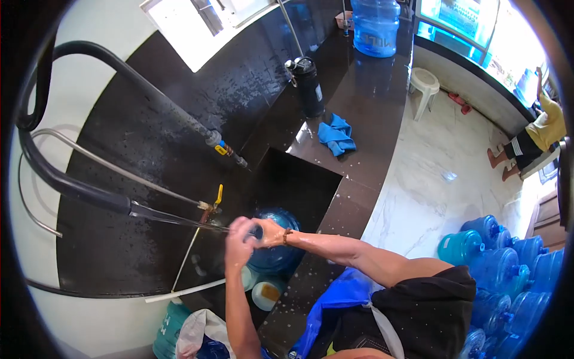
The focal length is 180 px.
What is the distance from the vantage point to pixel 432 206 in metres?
1.222

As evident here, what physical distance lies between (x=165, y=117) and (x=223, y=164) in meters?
0.346

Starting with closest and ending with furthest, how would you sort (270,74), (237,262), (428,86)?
1. (237,262)
2. (270,74)
3. (428,86)

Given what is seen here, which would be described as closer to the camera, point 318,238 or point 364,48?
point 318,238

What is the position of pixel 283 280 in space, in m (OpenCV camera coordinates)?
(-0.035, 0.434, 0.753)

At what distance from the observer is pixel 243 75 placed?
23.28 inches

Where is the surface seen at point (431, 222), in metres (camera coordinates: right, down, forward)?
(1.180, 0.320, 1.187)

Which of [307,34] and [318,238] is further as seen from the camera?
[307,34]

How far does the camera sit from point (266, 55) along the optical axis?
637 millimetres

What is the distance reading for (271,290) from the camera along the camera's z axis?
0.822 meters

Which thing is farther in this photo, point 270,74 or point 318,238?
point 270,74

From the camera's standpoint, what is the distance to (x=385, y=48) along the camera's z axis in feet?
2.330

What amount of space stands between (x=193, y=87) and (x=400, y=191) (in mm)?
1538

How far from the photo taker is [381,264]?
28.5cm

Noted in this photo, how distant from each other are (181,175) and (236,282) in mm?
402

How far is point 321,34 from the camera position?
2.895ft

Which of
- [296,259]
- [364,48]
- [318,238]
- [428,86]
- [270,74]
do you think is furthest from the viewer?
[428,86]

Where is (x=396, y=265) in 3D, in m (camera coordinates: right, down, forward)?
(0.179, 0.137, 0.252)

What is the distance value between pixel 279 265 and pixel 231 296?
0.263 m

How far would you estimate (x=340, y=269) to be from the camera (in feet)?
1.753

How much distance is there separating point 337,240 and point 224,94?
591 millimetres

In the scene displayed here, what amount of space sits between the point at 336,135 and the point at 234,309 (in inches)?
25.02

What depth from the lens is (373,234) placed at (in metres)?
1.311
